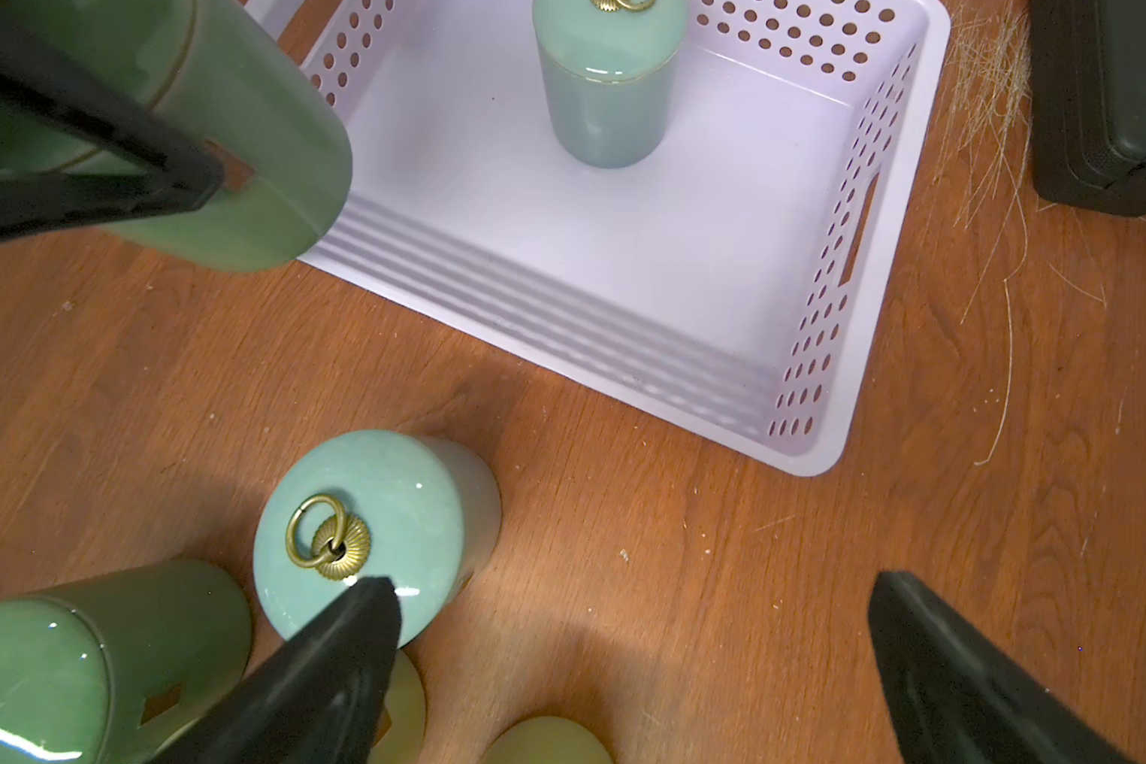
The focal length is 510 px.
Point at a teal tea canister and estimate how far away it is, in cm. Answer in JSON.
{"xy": [609, 8], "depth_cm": 24.6}
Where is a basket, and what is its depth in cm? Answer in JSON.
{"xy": [684, 277], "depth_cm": 31.4}
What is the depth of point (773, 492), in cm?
28.9
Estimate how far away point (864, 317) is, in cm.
23.0
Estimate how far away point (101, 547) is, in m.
0.263
